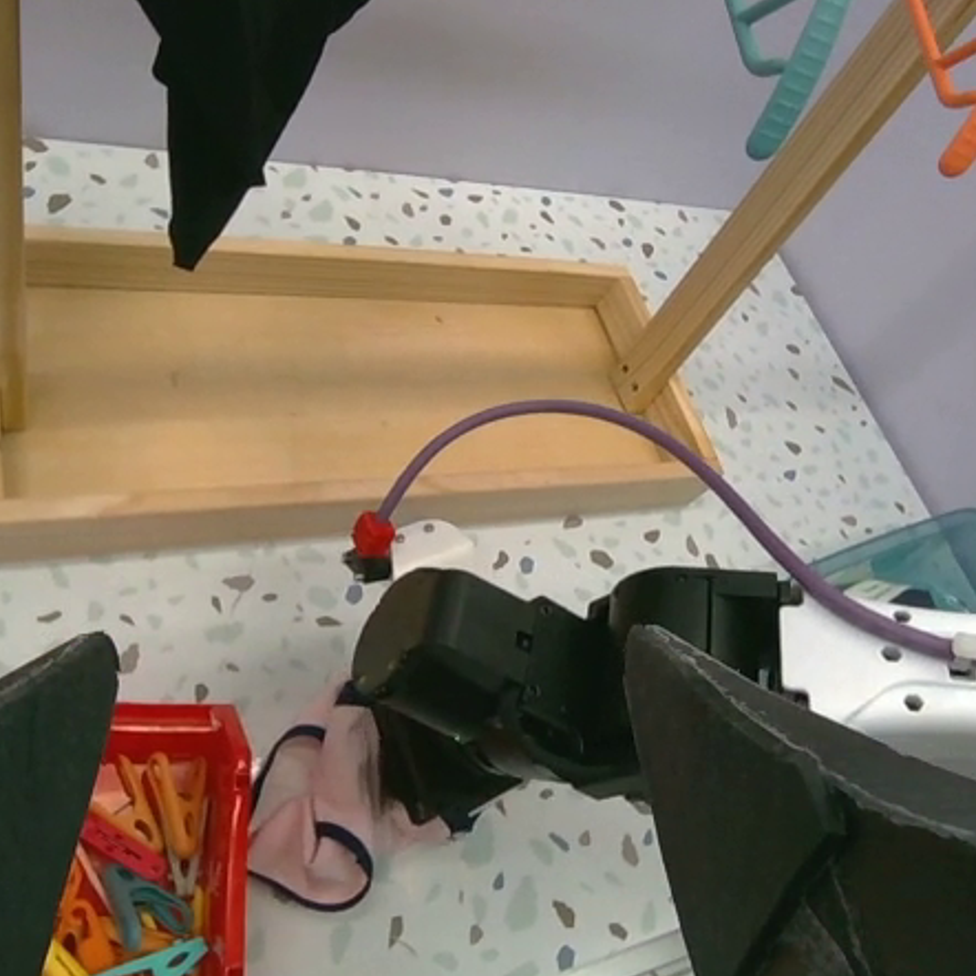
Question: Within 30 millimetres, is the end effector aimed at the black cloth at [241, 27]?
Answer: no

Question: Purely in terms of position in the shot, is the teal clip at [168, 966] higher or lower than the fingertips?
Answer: The teal clip at [168, 966] is lower in the shot.

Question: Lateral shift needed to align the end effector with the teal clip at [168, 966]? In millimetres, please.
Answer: 115 millimetres to the left to line up with the teal clip at [168, 966].

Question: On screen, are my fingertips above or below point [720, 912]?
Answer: The fingertips appear above point [720, 912] in the 2D image.

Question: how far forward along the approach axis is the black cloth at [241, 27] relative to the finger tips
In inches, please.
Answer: 11.4 inches more.

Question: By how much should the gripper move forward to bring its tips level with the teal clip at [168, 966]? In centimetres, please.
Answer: Approximately 2.9 centimetres.

